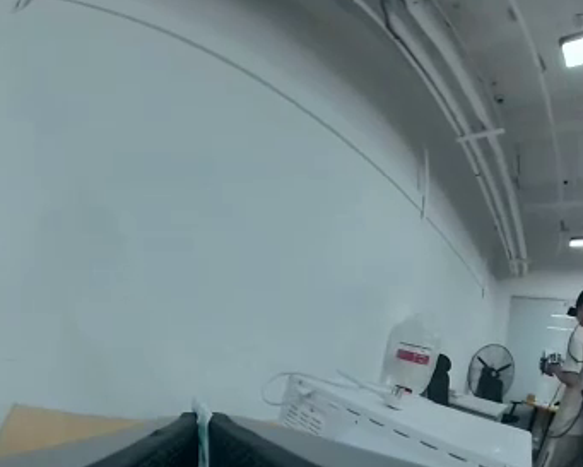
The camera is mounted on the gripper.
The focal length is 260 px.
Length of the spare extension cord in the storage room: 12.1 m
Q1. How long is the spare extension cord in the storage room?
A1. The spare extension cord is 12.1 m long.

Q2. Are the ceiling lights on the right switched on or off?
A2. The ceiling lights are switched on.

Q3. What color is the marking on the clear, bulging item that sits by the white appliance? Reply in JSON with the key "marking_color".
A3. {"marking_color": "red"}

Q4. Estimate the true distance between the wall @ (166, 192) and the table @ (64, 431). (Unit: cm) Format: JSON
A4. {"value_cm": 76.3}

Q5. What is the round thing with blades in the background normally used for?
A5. Moving air to cool people

